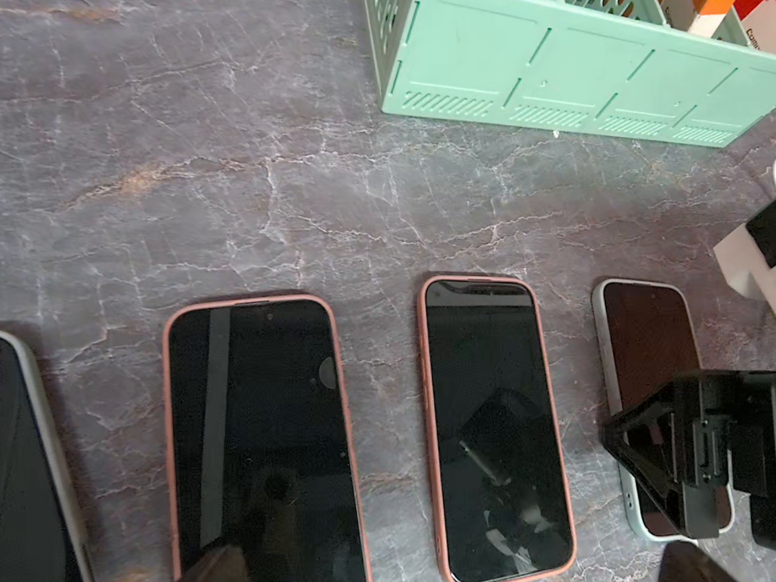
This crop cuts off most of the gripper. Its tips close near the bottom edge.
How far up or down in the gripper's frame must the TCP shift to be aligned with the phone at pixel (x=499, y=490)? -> 94 millimeters down.
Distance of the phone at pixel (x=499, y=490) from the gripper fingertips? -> Approximately 143 millimeters.
